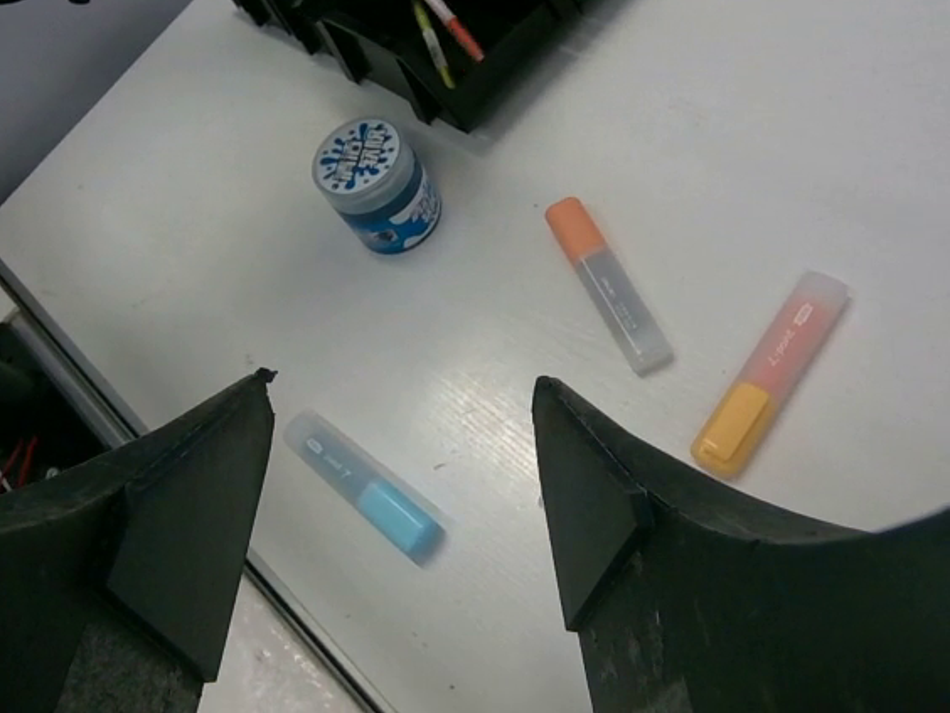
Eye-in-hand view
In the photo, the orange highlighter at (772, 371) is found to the right of the gripper.
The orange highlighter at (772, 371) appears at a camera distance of 32.6 centimetres.
